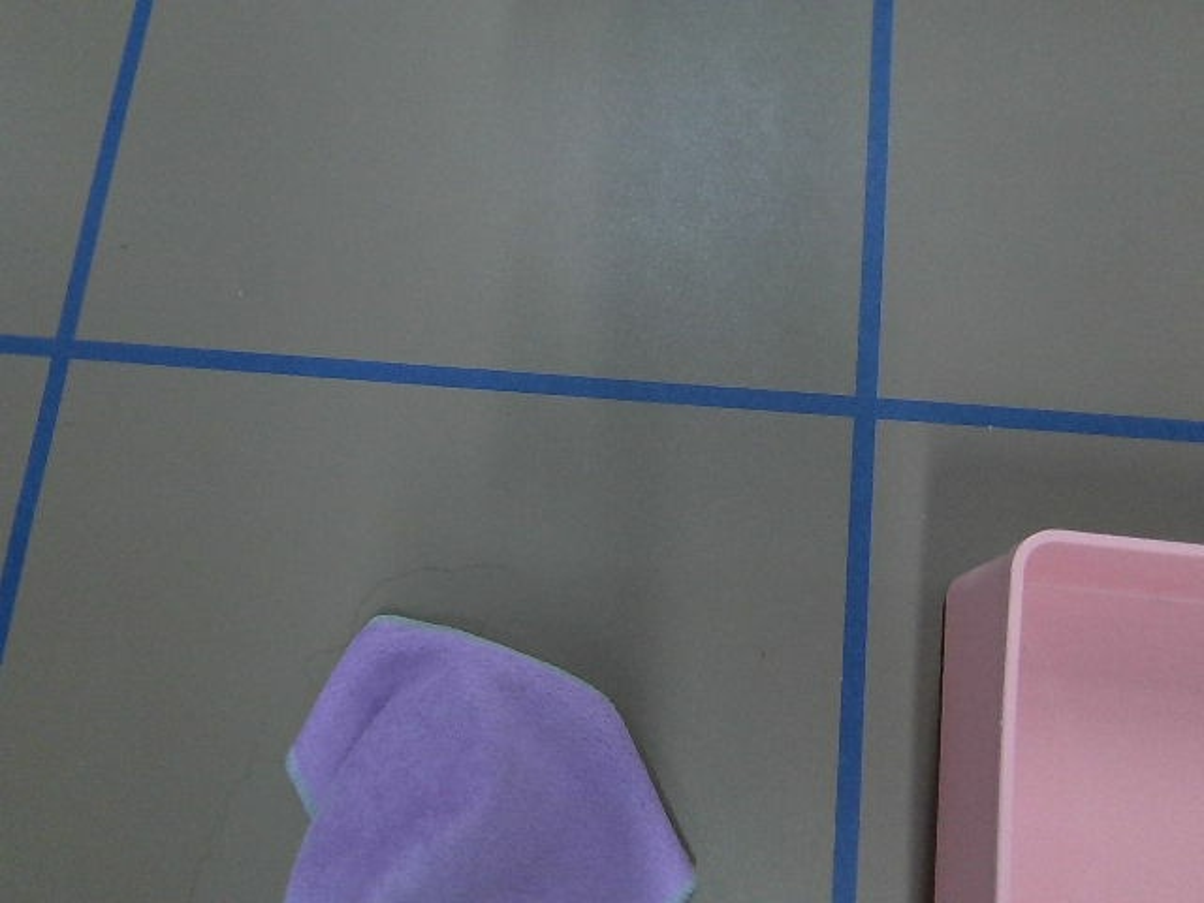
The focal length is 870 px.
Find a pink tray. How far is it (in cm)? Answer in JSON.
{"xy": [1084, 727], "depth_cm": 36.9}
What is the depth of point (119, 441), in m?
0.428
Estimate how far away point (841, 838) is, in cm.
37.0
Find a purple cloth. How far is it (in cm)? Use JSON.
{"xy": [480, 791], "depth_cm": 33.4}
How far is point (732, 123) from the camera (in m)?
0.436
